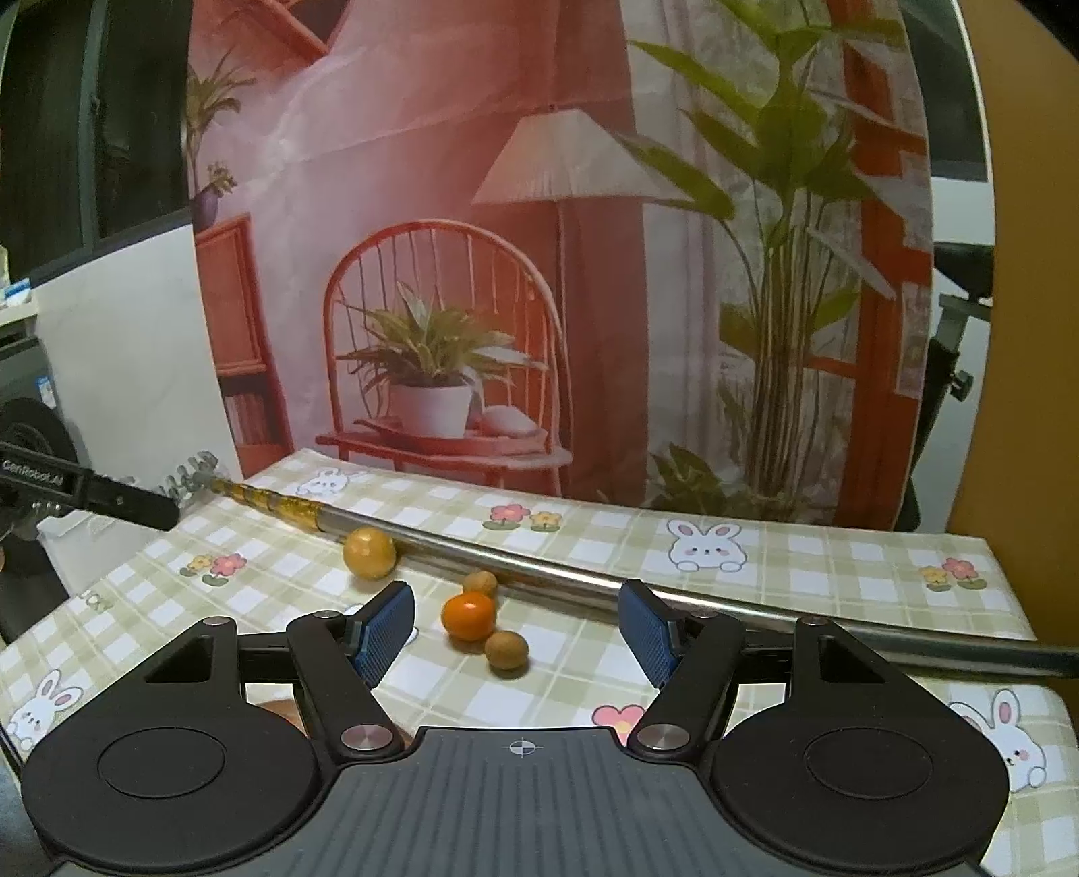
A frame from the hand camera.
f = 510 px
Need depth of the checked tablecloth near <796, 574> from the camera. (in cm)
~38.9 centimetres
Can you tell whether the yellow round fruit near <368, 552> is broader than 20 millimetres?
yes
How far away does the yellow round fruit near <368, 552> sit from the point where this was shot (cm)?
~41.9 centimetres
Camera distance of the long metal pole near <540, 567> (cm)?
~39.2 centimetres
